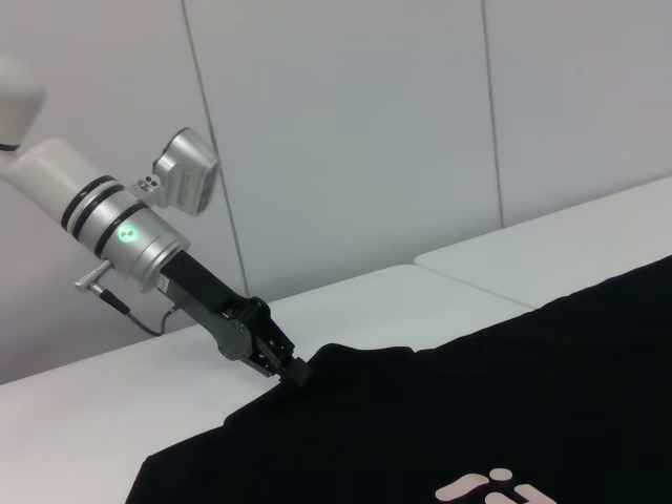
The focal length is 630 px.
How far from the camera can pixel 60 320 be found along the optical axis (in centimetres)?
76.8

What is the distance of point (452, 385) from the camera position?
512 millimetres

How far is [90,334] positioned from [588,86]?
78.4cm

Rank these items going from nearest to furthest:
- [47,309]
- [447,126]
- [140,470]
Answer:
1. [140,470]
2. [47,309]
3. [447,126]

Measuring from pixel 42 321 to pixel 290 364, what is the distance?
1.283 ft

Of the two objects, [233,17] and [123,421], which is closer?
[123,421]

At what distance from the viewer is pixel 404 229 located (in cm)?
90.8

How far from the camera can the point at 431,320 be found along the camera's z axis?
658 mm

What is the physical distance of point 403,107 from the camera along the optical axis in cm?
86.7

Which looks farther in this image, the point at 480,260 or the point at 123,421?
the point at 480,260

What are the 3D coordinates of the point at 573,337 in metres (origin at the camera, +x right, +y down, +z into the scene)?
(0.204, 0.074, 0.564)

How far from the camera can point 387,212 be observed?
2.929 ft

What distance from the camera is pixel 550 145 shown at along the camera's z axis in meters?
0.966

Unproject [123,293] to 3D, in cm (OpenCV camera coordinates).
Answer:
(-27.0, 5.0, 78.8)

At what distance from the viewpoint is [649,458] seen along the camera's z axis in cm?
39.5

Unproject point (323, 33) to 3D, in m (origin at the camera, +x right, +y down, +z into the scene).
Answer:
(-0.023, -0.279, 0.808)

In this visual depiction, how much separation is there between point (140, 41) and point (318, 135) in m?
0.241

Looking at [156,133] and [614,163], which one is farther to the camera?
[614,163]

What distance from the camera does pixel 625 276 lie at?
682 mm

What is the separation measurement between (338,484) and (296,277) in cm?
46.8

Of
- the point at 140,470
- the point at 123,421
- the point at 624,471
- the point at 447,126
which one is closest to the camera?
the point at 624,471

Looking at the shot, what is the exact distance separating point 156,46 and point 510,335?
0.514 metres

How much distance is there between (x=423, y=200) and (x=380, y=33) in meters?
0.234
